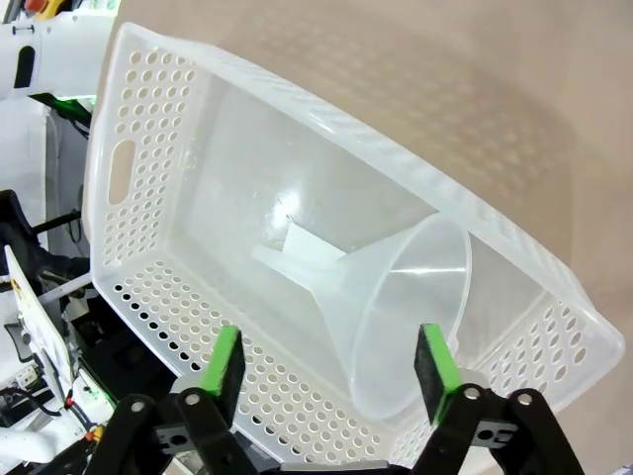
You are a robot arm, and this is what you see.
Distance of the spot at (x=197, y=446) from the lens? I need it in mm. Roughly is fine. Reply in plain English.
75 millimetres, roughly.
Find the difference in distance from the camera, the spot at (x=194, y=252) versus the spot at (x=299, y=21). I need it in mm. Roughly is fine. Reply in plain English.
By about 111 millimetres.
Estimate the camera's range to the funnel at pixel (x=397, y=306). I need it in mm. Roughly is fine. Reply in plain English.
219 millimetres from the camera.
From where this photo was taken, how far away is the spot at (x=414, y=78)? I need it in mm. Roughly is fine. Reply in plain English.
Roughly 168 millimetres from the viewpoint.
